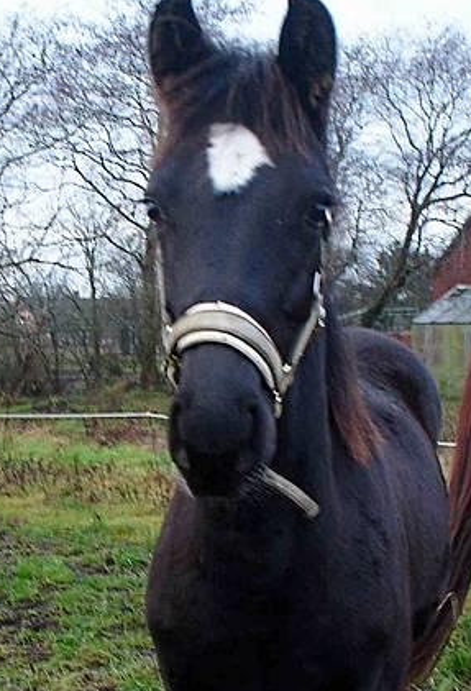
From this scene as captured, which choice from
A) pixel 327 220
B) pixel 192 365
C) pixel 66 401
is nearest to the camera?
pixel 192 365

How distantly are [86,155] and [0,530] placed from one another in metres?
12.5

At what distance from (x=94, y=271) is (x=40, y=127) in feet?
10.6

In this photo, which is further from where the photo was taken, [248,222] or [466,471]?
[466,471]

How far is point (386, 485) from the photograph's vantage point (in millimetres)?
2346

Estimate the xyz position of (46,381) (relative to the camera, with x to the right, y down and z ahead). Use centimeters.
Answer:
(-395, 77, 2096)

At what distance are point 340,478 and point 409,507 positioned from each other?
0.65m

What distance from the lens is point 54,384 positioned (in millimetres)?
21062

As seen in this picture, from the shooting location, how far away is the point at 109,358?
22010mm

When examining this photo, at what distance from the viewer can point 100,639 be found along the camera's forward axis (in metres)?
5.06

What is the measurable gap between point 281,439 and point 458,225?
70.0 ft

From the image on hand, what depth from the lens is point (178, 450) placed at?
1546 mm

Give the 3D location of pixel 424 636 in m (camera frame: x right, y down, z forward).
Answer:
(0.61, 0.94, 3.16)

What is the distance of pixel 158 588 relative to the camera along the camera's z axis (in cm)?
209

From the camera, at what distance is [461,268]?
92.6 feet

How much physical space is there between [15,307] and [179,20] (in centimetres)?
1245

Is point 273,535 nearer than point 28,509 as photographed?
Yes

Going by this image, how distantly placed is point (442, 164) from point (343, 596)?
829 inches

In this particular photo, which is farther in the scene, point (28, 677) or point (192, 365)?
point (28, 677)

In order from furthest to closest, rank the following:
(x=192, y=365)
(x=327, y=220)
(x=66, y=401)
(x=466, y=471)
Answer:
(x=66, y=401), (x=466, y=471), (x=327, y=220), (x=192, y=365)

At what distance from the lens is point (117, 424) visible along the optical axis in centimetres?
1511

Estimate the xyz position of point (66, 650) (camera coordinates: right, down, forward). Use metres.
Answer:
(-0.83, 1.50, 4.83)

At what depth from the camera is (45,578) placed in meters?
6.35
